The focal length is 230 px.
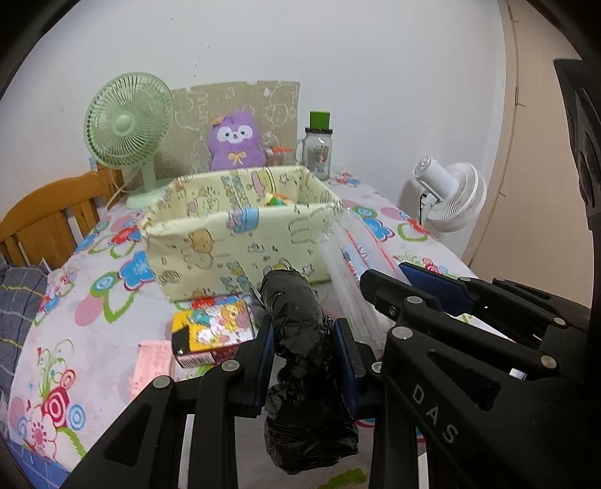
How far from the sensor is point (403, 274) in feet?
0.440

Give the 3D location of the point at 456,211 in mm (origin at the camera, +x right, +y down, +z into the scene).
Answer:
(508, -172, 633)

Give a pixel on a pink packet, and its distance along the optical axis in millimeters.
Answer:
(151,367), 156 millimeters

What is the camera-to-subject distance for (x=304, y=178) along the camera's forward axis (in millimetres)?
309

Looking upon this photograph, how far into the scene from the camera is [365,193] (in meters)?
0.531

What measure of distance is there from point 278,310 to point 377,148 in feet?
2.582

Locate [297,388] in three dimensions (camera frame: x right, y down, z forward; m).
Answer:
(-0.002, 0.054, 0.089)

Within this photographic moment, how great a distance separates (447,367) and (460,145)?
3.712 feet

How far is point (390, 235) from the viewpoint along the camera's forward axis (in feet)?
1.219

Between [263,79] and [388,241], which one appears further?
[263,79]

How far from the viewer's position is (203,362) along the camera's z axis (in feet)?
0.560

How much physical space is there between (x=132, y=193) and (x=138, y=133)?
0.218 metres

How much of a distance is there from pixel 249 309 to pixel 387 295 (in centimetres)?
13.2

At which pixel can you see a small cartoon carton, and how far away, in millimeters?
(212,331), 181 millimeters

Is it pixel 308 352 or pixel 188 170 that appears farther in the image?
pixel 188 170

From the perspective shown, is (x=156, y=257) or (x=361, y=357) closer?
(x=361, y=357)

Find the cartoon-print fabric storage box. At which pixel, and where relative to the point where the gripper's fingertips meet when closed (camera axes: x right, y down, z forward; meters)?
[233,240], offset (-0.061, -0.054, 0.068)

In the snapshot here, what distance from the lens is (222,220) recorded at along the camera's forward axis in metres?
0.184

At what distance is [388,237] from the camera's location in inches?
14.40

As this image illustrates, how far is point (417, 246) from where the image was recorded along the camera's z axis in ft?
1.146
